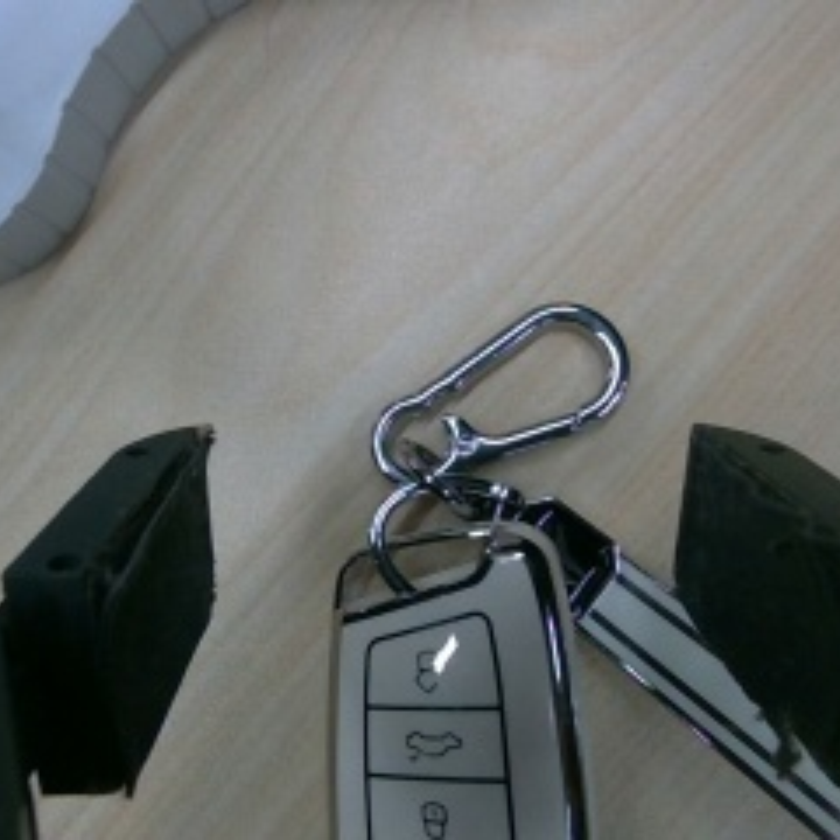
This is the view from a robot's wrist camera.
### What's the actual width across the silver carabiner at (477, 446)? In inches, please. Tell me briefly.
That'd be about 0.7 inches.

### Out of the silver carabiner at (477, 446) and the key fob at (456, 736), which is closer in? Tell me briefly.
Looks like the key fob.

### In the real world, how long is the silver carabiner at (477, 446)? In inches, please. Tell me briefly.
Somewhere around 1.9 inches.

### Quick check: how far is the key fob at (456, 736) from the silver carabiner at (477, 446)? In inches, please. Tell me briefly.
approx 1.9 inches

